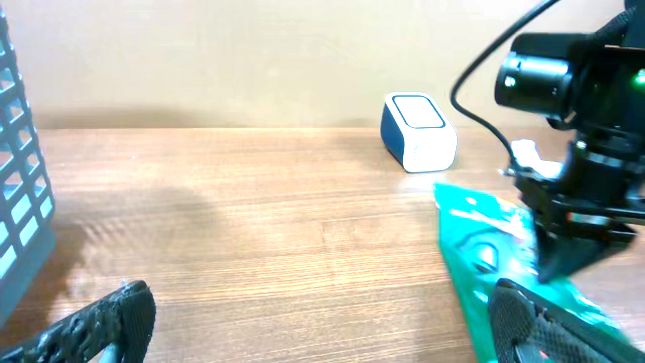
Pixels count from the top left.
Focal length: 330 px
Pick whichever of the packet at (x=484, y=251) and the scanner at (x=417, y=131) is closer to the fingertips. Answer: Nearer: the packet
